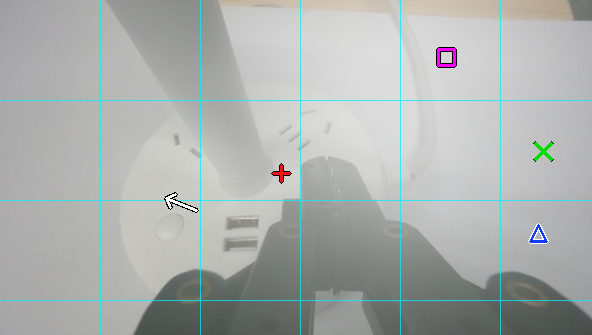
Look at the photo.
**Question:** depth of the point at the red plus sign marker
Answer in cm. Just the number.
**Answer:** 13.2

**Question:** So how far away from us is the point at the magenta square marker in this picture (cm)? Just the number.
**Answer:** 20.1

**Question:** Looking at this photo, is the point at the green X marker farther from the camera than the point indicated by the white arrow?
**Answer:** Yes.

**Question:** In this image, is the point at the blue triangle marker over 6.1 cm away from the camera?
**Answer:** Yes.

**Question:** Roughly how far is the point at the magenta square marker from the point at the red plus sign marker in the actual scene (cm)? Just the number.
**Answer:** 14.8

